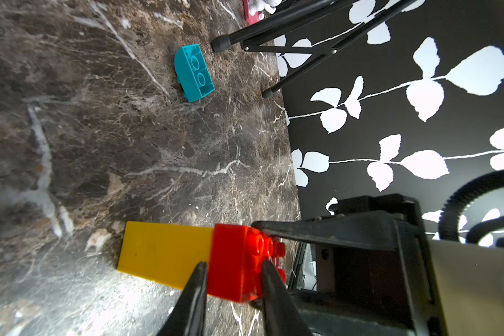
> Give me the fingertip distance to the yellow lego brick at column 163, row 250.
4.5 cm
